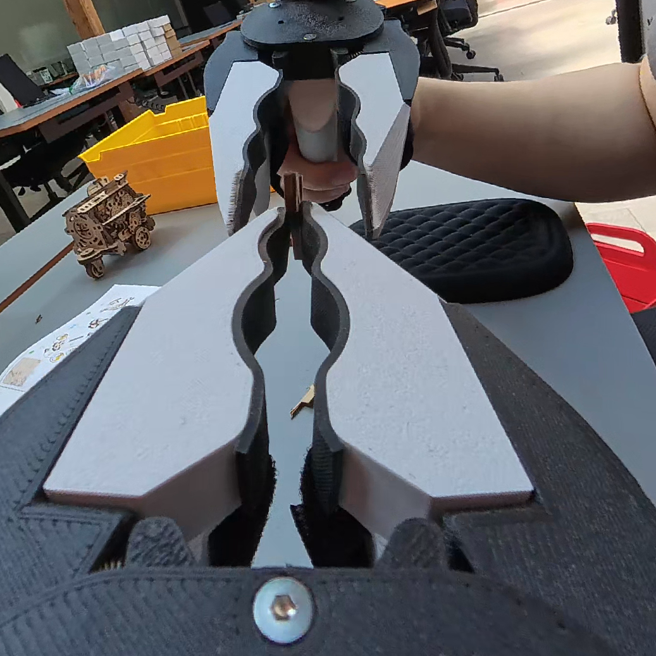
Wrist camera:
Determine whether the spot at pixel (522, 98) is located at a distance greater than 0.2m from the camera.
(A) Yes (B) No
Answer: (A)
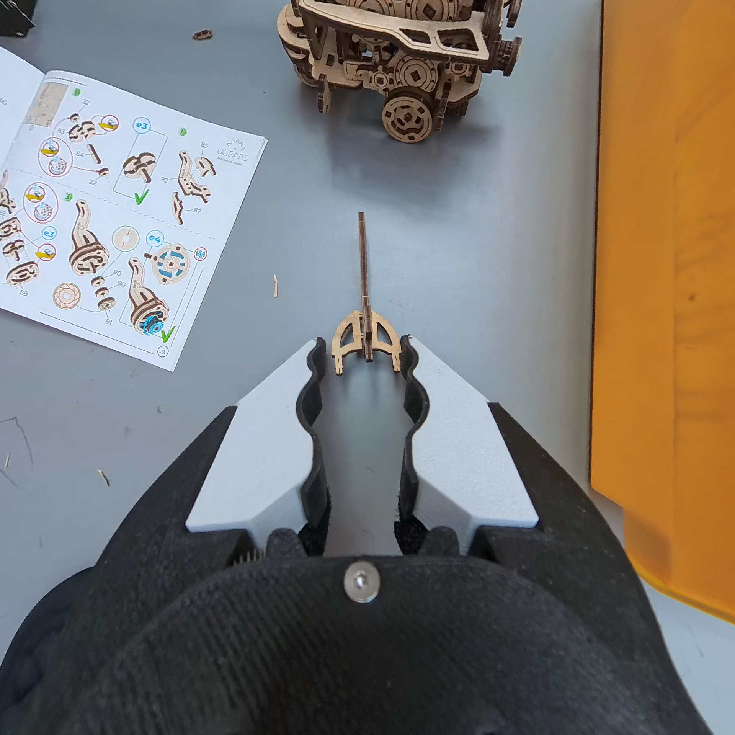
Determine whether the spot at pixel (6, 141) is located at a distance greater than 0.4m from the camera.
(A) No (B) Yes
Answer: (A)
